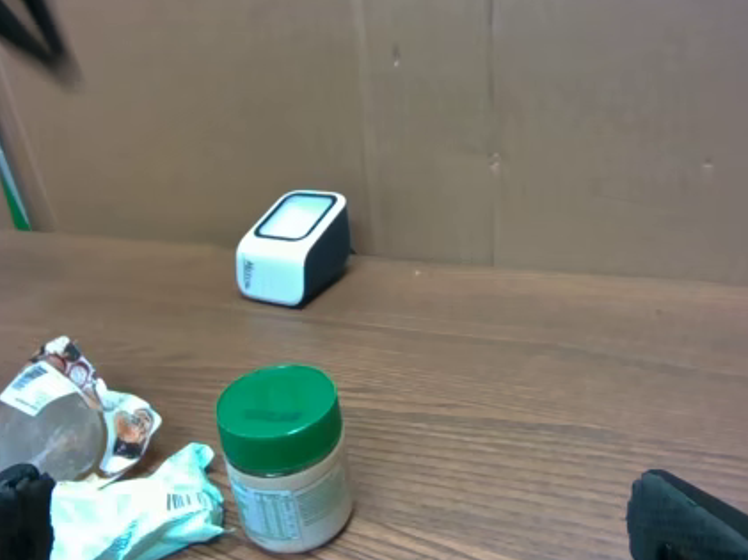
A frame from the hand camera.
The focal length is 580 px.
Which arrow key, right or left, moves a cursor on this image from the green-lidded jar at (278, 406) toward the white label at (41, 384)?
1) left
2) right
1)

Which way, right or left in the camera view, would the green-lidded jar at (278, 406) need to slide to close the horizontal gap with the white label at (41, 384)?
1) right
2) left
2)

